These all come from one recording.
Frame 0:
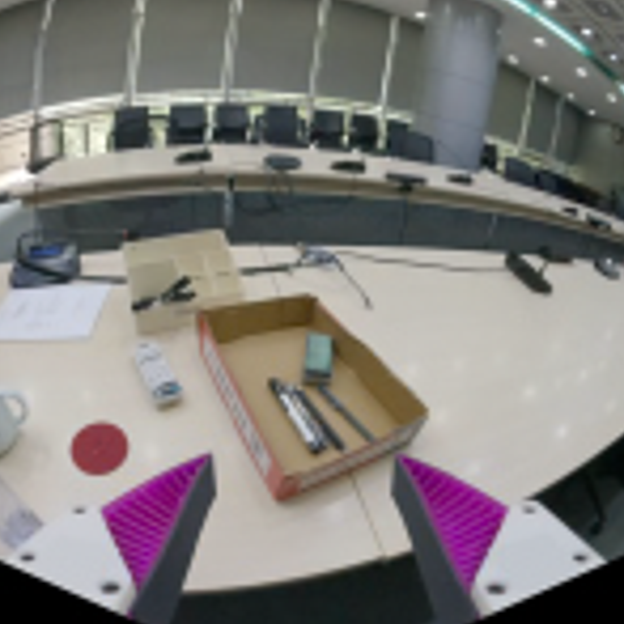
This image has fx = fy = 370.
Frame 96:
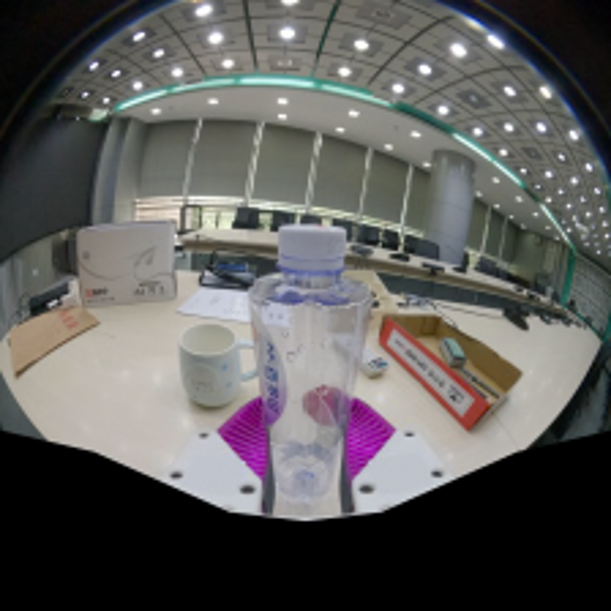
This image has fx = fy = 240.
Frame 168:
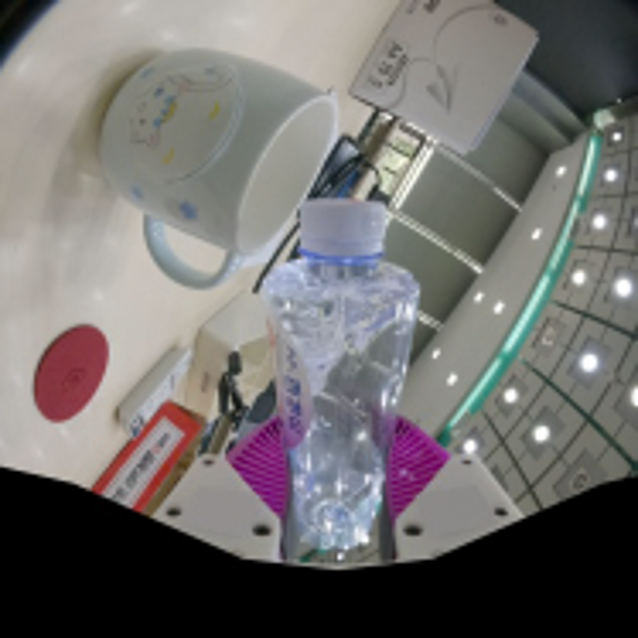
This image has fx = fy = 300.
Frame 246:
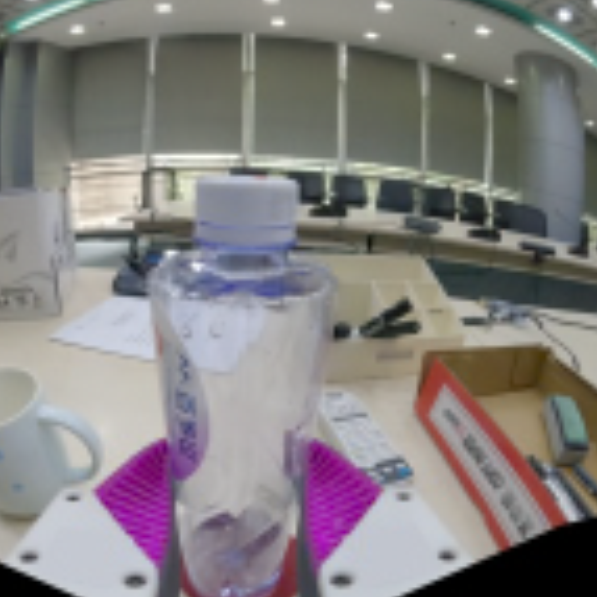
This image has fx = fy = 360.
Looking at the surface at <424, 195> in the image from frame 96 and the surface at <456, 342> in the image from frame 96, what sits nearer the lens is the surface at <456, 342> in the image from frame 96.
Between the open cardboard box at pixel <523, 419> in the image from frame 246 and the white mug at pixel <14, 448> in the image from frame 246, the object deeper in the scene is the open cardboard box.
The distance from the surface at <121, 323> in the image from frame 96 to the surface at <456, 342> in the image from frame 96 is 86.7cm.
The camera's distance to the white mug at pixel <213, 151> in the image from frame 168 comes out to 8.0cm.
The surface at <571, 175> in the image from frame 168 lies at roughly 261.9cm from the camera.
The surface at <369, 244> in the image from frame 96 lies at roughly 535.4cm from the camera.
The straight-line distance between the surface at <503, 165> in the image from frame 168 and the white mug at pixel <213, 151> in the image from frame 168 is 560.8cm.
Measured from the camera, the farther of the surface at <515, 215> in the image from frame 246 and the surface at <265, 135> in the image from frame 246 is the surface at <265, 135> in the image from frame 246.
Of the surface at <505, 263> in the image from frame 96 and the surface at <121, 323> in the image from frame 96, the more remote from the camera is the surface at <505, 263> in the image from frame 96.
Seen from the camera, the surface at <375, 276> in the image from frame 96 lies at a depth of 73.4cm.
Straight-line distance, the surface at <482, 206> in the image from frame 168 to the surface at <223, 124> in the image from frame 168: 542.3cm.
